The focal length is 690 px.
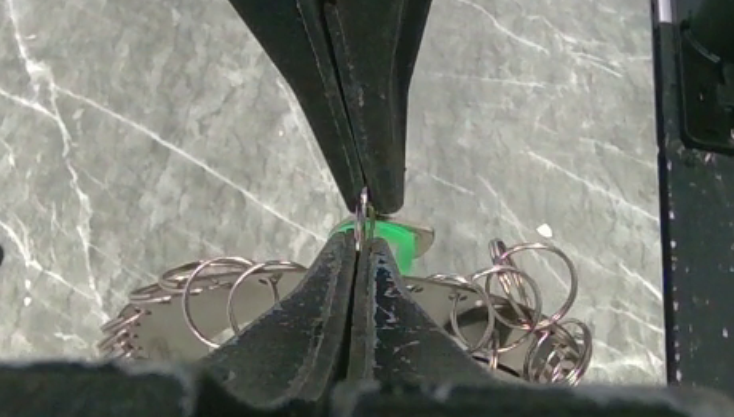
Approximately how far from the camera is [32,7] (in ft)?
1.679

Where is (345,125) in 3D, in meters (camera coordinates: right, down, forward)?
(-0.004, -0.017, 0.140)

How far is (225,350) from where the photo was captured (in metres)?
0.087

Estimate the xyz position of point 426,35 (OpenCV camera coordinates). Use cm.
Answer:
(4.5, -12.8, 50.5)

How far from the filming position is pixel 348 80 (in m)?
0.130

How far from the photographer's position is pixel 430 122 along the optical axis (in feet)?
1.527

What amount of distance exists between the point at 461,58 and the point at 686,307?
0.226 meters

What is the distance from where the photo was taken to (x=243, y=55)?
0.491 metres

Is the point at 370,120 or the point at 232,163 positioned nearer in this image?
the point at 370,120

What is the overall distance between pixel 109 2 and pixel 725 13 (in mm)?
442

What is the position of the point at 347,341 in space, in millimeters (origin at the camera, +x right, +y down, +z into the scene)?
(-3, 17, 92)

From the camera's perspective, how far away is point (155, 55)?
491 mm

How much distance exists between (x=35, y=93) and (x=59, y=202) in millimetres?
93

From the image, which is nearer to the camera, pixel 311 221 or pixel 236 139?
pixel 311 221

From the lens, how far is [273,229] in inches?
16.68

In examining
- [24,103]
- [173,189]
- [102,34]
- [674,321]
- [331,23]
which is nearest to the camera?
[331,23]

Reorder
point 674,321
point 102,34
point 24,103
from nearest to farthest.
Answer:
point 674,321
point 24,103
point 102,34

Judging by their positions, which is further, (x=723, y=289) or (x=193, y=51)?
(x=193, y=51)

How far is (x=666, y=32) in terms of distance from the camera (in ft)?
1.673

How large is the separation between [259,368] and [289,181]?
363 mm

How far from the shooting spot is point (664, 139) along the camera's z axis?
461 mm

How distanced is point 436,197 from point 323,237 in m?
0.076

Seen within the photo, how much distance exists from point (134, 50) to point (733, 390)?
0.441 meters
